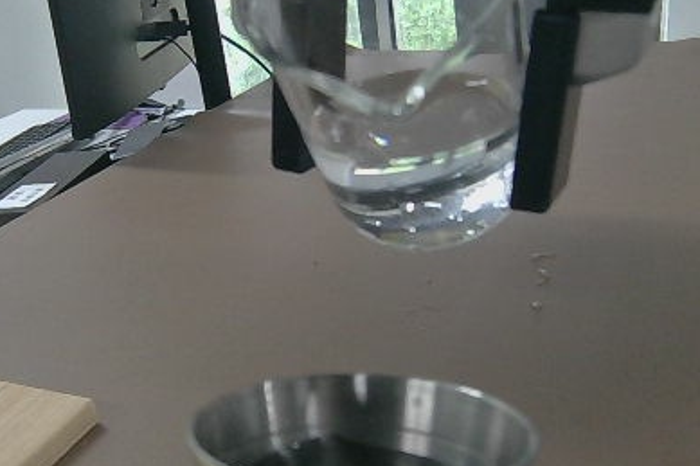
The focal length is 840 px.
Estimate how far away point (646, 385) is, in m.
0.46
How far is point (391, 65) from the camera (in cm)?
15.1
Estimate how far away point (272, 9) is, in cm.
15.6
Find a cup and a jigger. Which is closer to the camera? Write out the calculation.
Cup: pixel (400, 87), depth ≈ 15.1 cm
Jigger: pixel (328, 450), depth ≈ 12.9 cm
Comparison: 12.9 < 15.1
Answer: jigger
